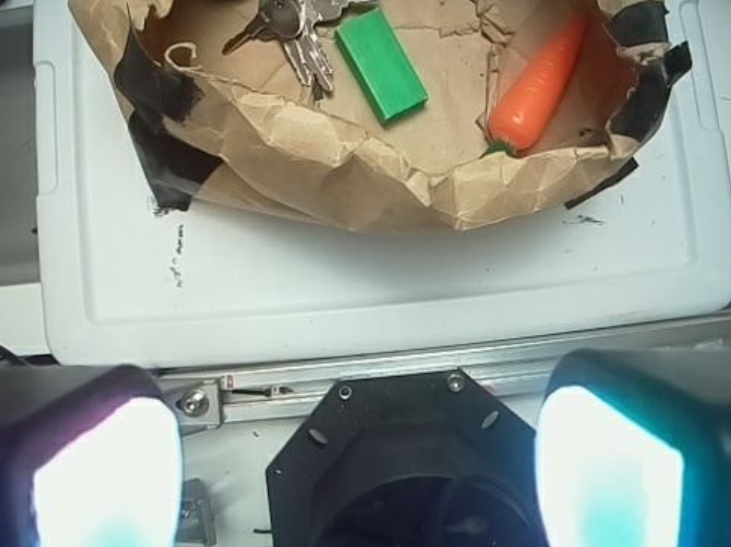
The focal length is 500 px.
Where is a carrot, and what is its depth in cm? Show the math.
Pixel: (540, 83)
Endpoints: (526, 69), (563, 90)
Span in pixels = √((563 - 526)² + (90 - 69)²) = 43 px
True span ≈ 2.3 cm
Depth = focal length × true span / span in pixels = 500 × 2.3 / 43 = 26.7 cm
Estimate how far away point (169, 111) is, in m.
0.18
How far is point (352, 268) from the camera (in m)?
0.29
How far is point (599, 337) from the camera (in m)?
0.29
